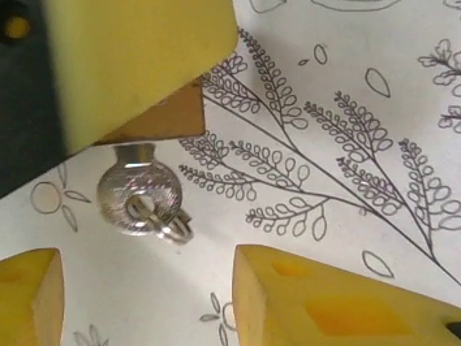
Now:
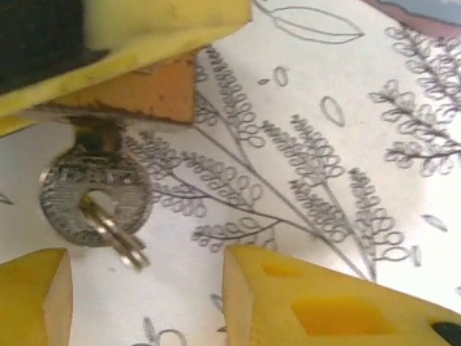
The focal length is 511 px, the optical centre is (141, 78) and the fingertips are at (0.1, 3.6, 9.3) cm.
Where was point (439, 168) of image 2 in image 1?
out of view
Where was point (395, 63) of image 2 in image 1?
[447, 20]
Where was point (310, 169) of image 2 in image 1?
[357, 145]
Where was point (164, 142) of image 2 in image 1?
[212, 134]
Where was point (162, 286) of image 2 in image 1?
[225, 264]
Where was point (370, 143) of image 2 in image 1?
[422, 111]
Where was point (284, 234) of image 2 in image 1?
[334, 211]
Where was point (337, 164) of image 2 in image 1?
[386, 137]
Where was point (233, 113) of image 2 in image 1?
[275, 98]
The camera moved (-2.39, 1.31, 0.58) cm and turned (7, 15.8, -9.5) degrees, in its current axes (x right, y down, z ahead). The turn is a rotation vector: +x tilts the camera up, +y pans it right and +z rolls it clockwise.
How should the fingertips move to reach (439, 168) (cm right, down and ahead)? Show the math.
Match in image 1: out of view, so can't triangulate
Depth by eye: about 10.5 cm
Right of the camera = (x - centre x) * depth / focal length = (439 - 141) * 10.5 / 511 = 6.1 cm
Down from the camera = (y - centre y) * depth / focal length = (168 - 78) * 10.5 / 511 = 1.8 cm
Offset = (right, down, depth) - fingertips = (6.1, 1.8, 10.5) - (0.1, 3.6, 9.3) = (6.0, -1.8, 1.2) cm
Between the fingers? no
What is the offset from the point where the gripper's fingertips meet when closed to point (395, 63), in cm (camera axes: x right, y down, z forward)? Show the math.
Match in image 1: (447, 20)
Lens distortion: small
With the camera's turn undone = (447, 20) rotated by (-7, -15.8, 9.5) degrees = (279, 120)
Disparity in x = 279 - 395 = -116 px
Pixels from centre = 279 - 141 = 138 px
Depth = (focal length * move right - pixels from centre * move ahead) / disparity = (511 * (-2.39) - 138 * 0.58) / (-116) = (-1221.29 - 80.04) / (-116) = -1301.33 / (-116) = 11.2 cm
Right of the camera = (x - centre x) * depth / focal length = (395 - 141) * 11.2 / 511 = 5.6 cm
Down from the camera = (y - centre y) * depth / focal length = (63 - 78) * 11.2 / 511 = -0.3 cm
Offset = (right, down, depth) - fingertips = (5.6, -0.3, 11.2) - (0.1, 3.6, 9.3) = (5.5, -3.9, 1.9) cm
Between the fingers? no
